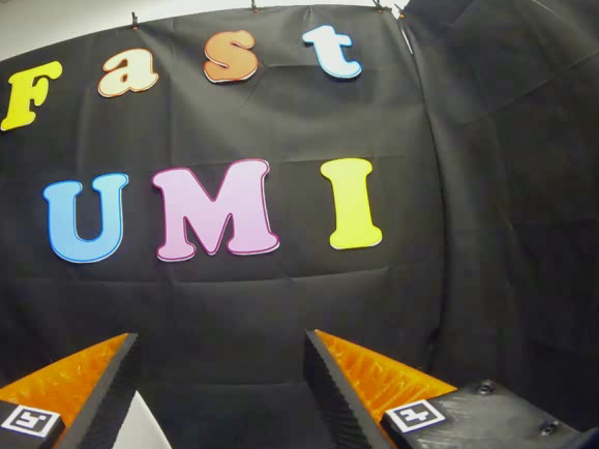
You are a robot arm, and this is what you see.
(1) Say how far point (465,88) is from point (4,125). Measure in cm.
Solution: 184.7
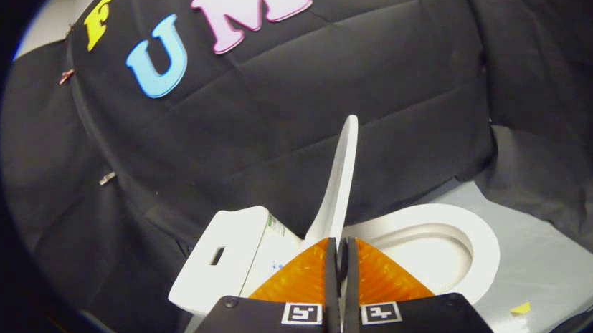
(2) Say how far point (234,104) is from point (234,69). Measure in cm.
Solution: 14.2
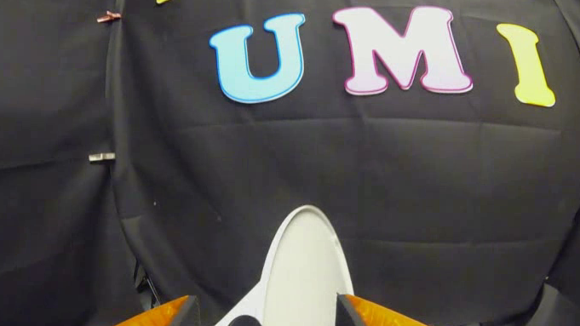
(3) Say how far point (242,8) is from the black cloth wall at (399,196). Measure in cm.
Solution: 87.4
